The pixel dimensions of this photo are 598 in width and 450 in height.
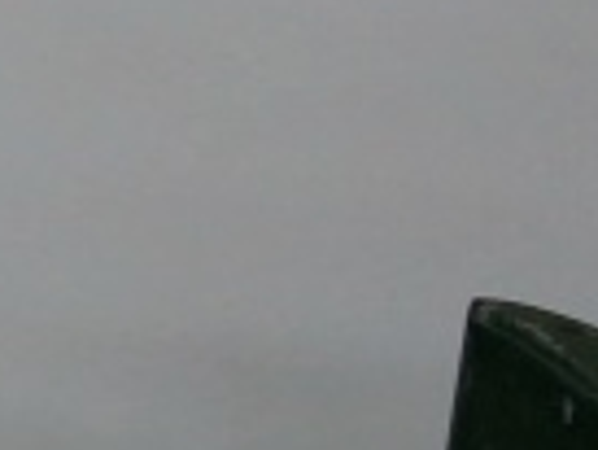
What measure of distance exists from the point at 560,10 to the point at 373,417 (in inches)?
5.27

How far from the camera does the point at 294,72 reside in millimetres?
244

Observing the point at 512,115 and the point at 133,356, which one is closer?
the point at 133,356

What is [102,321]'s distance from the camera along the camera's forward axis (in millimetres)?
183

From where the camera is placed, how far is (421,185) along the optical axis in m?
0.212

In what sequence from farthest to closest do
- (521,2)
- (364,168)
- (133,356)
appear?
1. (521,2)
2. (364,168)
3. (133,356)

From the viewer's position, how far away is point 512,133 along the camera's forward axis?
22.5cm

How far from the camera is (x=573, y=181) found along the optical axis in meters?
0.213

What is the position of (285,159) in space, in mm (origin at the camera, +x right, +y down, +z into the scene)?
(-4, -14, 220)

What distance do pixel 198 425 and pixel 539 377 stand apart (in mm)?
87

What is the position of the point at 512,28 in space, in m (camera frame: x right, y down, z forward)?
(0.049, -0.047, 0.255)

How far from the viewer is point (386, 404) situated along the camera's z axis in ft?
0.559

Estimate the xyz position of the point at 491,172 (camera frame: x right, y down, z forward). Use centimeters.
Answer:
(3.8, -1.0, 21.5)

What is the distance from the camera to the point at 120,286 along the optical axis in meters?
0.191

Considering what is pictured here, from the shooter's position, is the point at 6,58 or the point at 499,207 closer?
the point at 499,207

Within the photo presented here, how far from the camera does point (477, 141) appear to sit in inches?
8.77

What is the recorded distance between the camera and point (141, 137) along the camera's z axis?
226 mm

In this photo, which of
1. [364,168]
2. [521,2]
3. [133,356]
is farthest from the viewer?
[521,2]

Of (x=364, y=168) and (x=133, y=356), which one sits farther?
(x=364, y=168)

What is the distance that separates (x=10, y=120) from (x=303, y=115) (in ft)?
0.236

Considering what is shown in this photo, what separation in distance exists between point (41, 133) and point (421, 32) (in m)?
0.097

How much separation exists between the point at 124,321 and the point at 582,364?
0.111 meters

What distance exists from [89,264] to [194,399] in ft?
0.138
